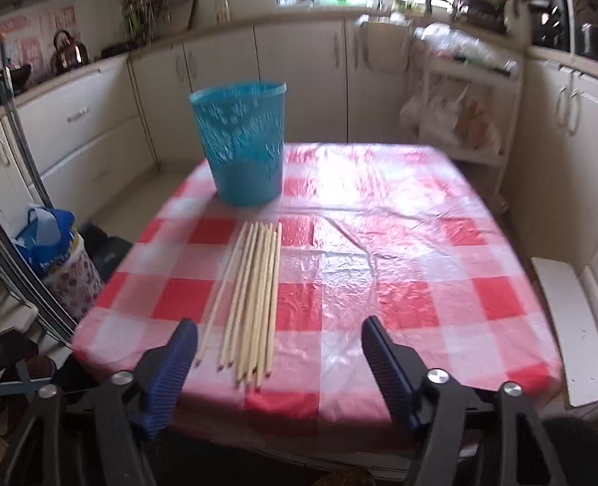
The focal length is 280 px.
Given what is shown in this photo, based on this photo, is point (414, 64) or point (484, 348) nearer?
point (484, 348)

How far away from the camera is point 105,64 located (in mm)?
933

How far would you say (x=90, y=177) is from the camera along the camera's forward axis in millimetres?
1059

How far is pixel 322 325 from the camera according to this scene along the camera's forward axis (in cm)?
23.8

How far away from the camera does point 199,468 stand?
1.424ft

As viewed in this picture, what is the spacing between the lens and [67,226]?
59.4 cm

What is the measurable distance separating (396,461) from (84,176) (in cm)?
159.0

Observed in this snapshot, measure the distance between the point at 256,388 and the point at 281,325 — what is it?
0.064 meters

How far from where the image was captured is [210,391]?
0.621ft

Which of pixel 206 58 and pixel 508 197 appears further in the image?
pixel 206 58

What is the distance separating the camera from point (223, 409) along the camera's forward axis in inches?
7.30

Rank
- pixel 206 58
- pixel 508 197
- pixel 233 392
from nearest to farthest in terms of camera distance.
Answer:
pixel 233 392 < pixel 508 197 < pixel 206 58

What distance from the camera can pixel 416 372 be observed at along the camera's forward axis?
7.8 cm

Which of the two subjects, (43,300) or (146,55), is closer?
(43,300)

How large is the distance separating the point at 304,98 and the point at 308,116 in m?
0.085

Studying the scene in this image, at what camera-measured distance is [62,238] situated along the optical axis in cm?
56.0

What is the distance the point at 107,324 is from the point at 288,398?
0.659 ft

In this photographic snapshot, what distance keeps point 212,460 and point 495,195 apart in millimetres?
1227

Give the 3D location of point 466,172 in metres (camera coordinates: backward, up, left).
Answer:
(-0.891, 0.265, -0.631)

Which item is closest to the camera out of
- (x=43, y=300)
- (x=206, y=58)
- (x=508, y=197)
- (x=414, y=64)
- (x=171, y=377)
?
(x=171, y=377)

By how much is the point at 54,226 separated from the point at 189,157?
98.8cm

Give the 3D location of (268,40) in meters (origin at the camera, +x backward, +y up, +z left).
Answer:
(-0.934, 0.845, 0.111)

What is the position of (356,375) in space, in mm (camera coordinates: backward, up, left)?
(-199, -103, -47)
